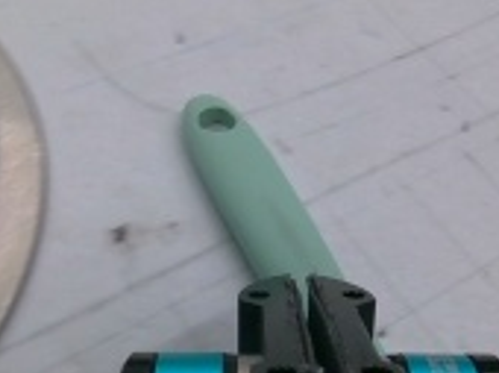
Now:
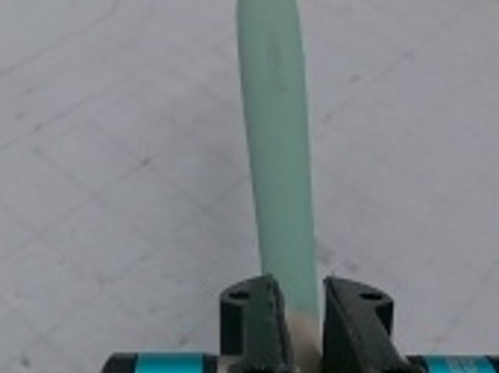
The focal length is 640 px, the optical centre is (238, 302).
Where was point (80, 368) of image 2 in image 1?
out of view
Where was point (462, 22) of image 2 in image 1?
out of view
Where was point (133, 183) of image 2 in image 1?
out of view
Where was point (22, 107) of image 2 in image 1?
[447, 97]
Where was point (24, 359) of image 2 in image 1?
out of view
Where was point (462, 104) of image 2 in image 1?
out of view
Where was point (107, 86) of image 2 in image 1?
out of view
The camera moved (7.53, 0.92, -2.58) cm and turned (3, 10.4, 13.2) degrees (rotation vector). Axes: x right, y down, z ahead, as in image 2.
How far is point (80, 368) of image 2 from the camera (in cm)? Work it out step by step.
In image 1: out of view, so can't triangulate
Estimated depth: about 14.6 cm
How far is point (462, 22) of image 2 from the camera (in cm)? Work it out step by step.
In image 1: out of view, so can't triangulate
Estimated depth: about 26.4 cm
